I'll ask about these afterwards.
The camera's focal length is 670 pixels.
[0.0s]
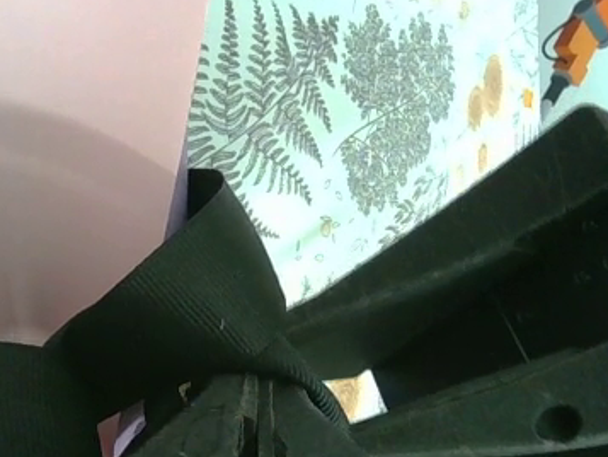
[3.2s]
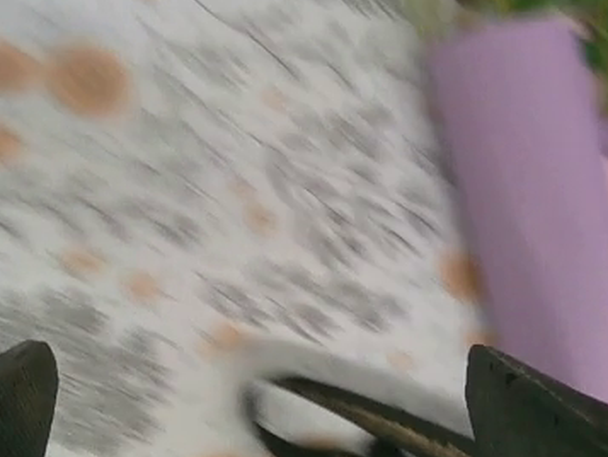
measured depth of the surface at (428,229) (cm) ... 37.1
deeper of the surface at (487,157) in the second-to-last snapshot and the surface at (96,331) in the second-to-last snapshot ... surface at (487,157) in the second-to-last snapshot
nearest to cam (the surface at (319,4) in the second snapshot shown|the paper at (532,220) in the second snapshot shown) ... paper at (532,220) in the second snapshot shown
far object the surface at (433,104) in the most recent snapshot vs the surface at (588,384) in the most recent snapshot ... surface at (433,104) in the most recent snapshot
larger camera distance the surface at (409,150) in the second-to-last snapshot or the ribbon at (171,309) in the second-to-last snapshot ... surface at (409,150) in the second-to-last snapshot
